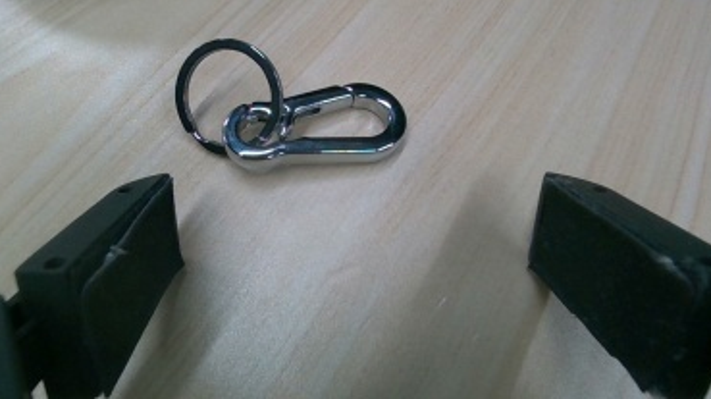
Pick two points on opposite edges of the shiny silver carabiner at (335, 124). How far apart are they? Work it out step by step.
True size ≈ 4.9 cm
Opposite edges: (223, 134), (405, 118)
Size in pixels = √((405 - 223)² + (134 - 118)²) = 183 px
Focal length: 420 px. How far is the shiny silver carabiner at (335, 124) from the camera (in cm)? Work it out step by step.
Distance = focal length × true size / size in pixels = 420 × 4.9 / 183 = 11.2 cm
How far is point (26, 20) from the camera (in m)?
0.138
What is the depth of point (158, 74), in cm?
12.8
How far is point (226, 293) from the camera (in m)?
0.098
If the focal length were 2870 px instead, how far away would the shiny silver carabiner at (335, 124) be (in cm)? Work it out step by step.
Distance = focal length × true size / size in pixels = 2870 × 4.9 / 183 = 76.8 cm
